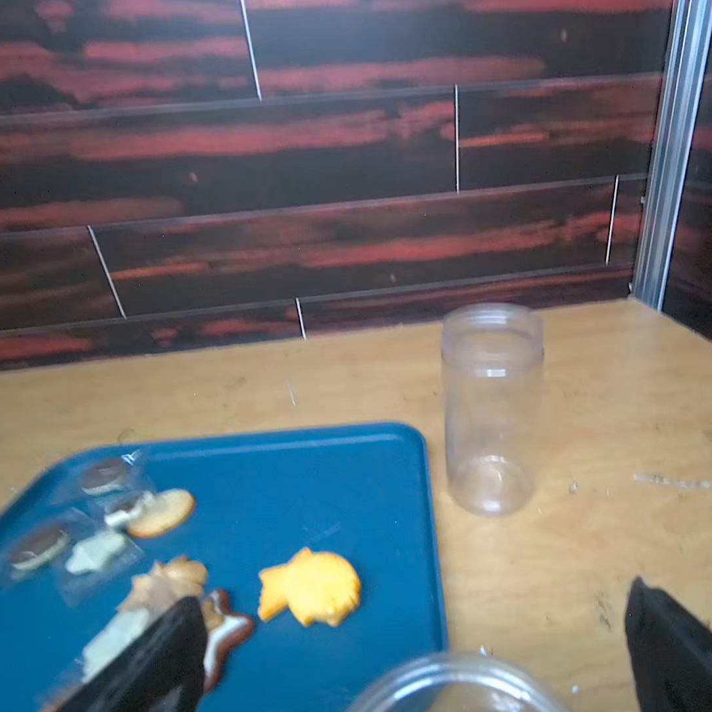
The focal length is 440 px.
Operator: If you want to line up with the jar at 493,336, is it a left or a right move? Reply in plain English.
Robot: Hmm, right.
Operator: Left of the end effector or right of it, where's the yellow fish? Reply in plain English.
Robot: Pretty sure it's left.
Operator: I need the approach-axis distance from the fingertips to the yellow fish. Report lengths in cm. Reply in plain English.
Robot: 10.2 centimetres ahead.
Operator: How far must I push the gripper forward so the fingertips line up with the jar at 493,336? Report lengths in cm. Reply in plain English.
Robot: Roughly 19.4 centimetres ahead of the tips.
